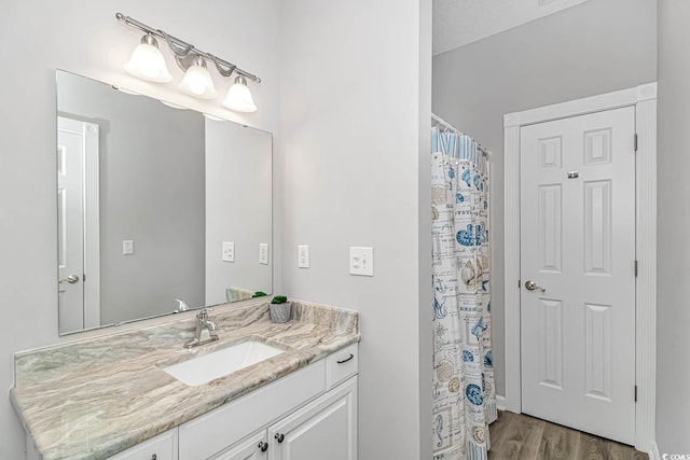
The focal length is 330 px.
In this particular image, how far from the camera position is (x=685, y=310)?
1.30 meters

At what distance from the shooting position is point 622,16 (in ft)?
6.89

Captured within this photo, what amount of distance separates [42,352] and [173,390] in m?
0.45

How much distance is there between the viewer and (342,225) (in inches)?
63.0

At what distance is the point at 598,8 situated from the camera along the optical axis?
2.18 meters

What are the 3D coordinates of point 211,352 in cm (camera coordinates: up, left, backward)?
(-50, 55, -135)

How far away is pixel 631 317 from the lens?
206 centimetres

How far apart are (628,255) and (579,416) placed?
1.13 meters

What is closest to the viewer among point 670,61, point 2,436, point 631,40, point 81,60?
point 2,436

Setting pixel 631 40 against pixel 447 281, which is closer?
pixel 447 281

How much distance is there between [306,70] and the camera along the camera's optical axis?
67.7 inches

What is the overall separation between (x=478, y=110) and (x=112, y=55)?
7.96 ft

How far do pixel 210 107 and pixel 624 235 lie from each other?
8.30ft

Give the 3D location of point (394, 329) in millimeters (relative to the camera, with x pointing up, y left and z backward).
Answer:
(-435, -215, -1444)

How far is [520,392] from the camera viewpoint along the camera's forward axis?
2453 mm

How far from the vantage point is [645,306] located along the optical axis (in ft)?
6.63

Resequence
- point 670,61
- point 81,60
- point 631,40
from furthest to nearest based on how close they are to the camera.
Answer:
1. point 631,40
2. point 670,61
3. point 81,60

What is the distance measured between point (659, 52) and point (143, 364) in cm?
306

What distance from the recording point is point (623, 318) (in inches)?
82.1

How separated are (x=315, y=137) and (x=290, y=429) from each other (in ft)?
4.26

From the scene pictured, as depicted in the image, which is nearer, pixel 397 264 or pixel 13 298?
pixel 13 298

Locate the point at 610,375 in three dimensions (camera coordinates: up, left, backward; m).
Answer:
(-0.94, -1.72, -2.13)

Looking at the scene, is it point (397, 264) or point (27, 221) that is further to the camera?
point (397, 264)
